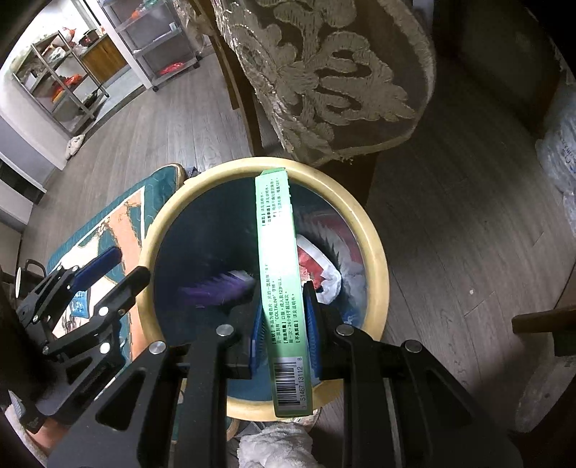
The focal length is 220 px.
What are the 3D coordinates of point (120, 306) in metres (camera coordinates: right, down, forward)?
(-0.109, 0.047, 0.112)

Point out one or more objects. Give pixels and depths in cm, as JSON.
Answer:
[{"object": "yellow-rimmed trash bin", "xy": [372, 232], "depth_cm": 17.4}, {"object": "green medicine box", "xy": [279, 274], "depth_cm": 9.9}]

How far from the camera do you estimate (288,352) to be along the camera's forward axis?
0.085 meters

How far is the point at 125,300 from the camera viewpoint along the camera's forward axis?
0.116 meters

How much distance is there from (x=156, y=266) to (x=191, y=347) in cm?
19.6

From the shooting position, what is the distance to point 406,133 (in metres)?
0.117

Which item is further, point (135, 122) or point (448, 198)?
point (135, 122)

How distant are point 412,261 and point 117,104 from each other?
220.0cm

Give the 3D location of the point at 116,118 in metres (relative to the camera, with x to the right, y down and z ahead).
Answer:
(-1.191, -0.827, 1.056)

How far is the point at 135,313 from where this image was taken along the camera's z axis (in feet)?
0.789

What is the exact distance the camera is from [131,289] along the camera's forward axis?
0.125 m

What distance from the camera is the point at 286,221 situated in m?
0.106

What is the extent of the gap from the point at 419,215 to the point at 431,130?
322mm

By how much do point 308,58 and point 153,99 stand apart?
1396 millimetres

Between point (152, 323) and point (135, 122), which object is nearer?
point (152, 323)

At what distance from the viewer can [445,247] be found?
0.405 metres

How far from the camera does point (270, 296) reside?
0.316 feet

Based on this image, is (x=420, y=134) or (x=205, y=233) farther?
(x=420, y=134)
